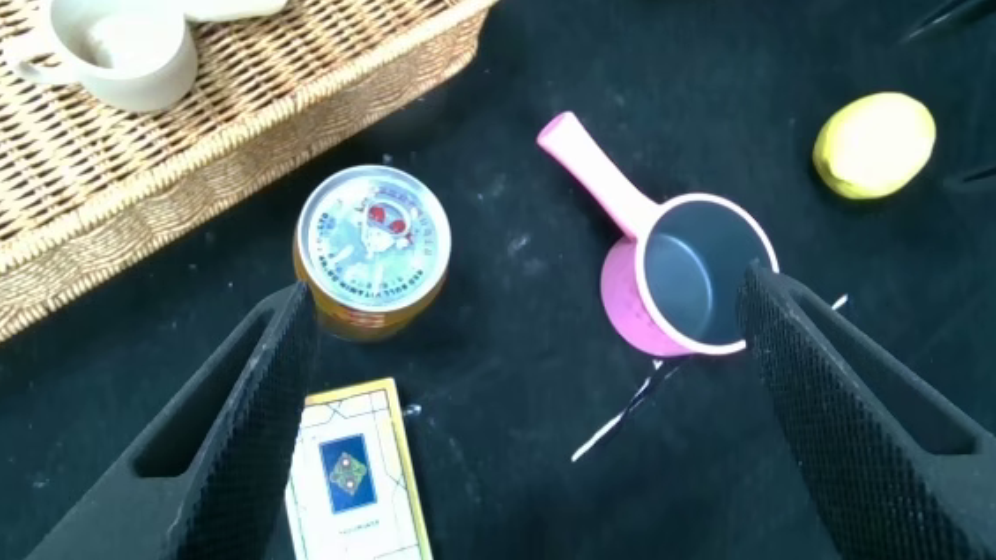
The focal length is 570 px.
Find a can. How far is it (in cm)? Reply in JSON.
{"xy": [372, 245], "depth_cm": 22.4}
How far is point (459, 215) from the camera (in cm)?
32.4
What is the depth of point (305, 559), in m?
0.27
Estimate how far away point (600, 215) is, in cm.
34.7
